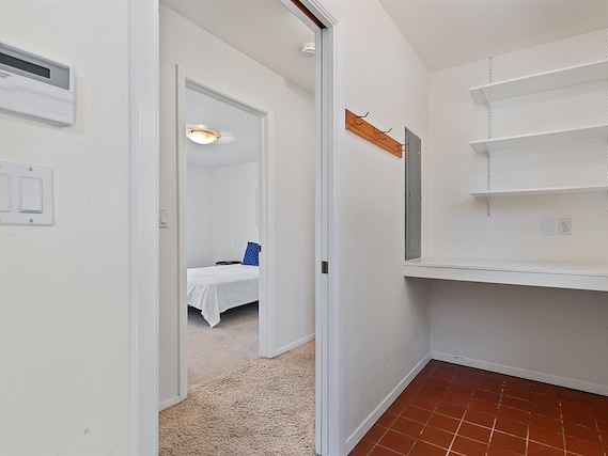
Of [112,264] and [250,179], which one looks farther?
[250,179]

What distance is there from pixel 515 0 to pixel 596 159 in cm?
123

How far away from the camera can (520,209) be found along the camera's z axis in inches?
102

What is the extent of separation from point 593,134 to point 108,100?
2802 millimetres

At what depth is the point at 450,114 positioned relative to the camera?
2900mm

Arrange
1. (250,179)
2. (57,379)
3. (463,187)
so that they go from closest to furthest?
(57,379) < (463,187) < (250,179)

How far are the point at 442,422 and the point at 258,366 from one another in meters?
1.44

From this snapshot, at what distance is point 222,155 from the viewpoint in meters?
6.03

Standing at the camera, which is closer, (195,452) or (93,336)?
(93,336)

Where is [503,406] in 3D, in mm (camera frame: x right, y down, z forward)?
(1298, 1159, 2154)

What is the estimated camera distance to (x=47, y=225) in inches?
26.9

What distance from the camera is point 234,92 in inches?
105

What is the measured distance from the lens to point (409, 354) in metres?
2.54

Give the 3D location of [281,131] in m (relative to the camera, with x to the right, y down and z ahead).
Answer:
(-0.21, -0.89, 3.15)

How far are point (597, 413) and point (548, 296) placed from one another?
78 centimetres

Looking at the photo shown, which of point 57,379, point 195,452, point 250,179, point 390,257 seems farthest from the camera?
point 250,179

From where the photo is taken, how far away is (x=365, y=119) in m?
1.96

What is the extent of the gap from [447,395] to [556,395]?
76 centimetres

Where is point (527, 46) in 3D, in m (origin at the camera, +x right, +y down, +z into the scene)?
(1.70, -1.38, 2.52)

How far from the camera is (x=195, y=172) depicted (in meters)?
6.95

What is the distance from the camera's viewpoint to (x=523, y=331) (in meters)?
2.59

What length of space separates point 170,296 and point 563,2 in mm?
3049

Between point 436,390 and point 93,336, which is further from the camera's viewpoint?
point 436,390
